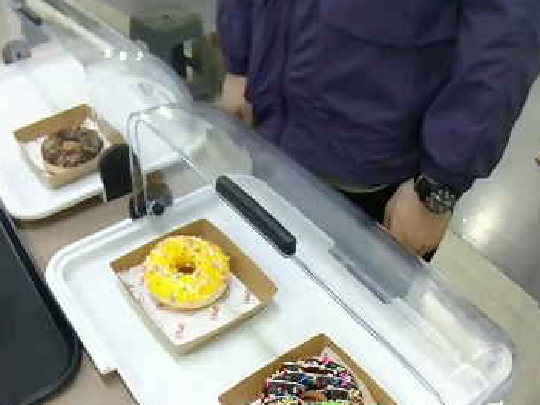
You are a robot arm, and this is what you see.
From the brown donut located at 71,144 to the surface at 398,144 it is 45.1 cm.
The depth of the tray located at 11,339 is 54.0 cm.
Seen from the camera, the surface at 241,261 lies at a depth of 60.8 cm.
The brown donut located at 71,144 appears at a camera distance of 75.8 cm.
